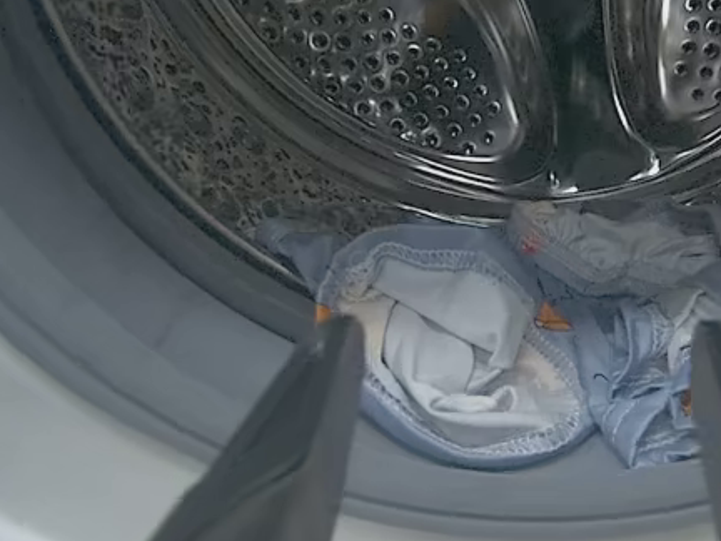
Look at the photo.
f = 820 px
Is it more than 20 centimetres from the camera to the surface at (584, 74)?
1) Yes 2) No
1
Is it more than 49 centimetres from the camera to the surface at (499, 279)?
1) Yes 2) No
2
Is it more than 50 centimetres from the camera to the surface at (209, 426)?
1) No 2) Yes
1
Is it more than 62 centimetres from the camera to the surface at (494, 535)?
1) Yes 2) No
2
